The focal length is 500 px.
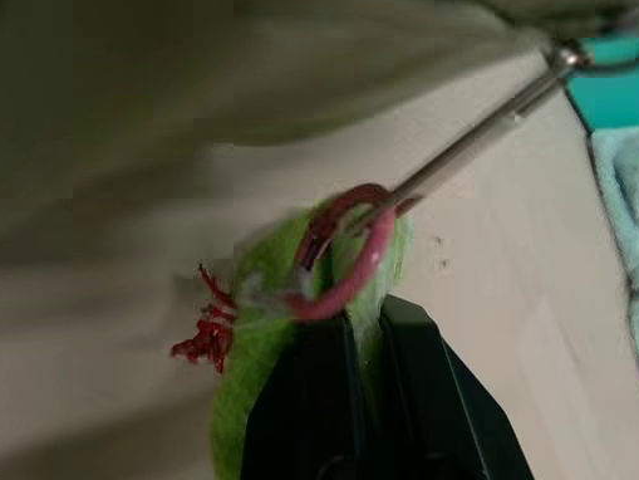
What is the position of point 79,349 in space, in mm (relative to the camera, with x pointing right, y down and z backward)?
(-47, 22, -95)

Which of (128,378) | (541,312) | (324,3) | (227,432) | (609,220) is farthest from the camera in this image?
(609,220)

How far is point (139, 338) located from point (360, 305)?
0.052 meters

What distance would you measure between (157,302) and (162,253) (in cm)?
1.2

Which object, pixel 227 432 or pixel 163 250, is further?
pixel 163 250

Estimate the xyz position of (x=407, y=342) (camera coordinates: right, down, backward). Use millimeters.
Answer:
(13, 15, -74)

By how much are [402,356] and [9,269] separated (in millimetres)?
73

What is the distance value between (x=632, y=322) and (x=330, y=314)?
0.358m

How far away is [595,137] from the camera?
14.86 inches

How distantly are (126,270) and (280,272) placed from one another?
4.1cm

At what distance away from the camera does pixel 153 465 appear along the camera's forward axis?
98mm

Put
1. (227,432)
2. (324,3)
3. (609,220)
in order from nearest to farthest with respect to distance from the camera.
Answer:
1. (324,3)
2. (227,432)
3. (609,220)

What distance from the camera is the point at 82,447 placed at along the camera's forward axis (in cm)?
9.1

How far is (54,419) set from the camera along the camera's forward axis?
8.9 cm

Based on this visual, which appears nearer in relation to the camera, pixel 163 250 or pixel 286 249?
pixel 286 249

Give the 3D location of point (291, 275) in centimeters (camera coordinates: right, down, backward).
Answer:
(-0.5, 0.6, -8.3)

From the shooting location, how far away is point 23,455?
84mm

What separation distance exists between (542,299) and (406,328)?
216mm

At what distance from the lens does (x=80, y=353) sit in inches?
3.74

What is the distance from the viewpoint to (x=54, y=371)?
91 mm

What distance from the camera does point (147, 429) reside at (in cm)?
10.0

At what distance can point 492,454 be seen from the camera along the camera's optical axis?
61mm

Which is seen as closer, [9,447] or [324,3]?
[324,3]
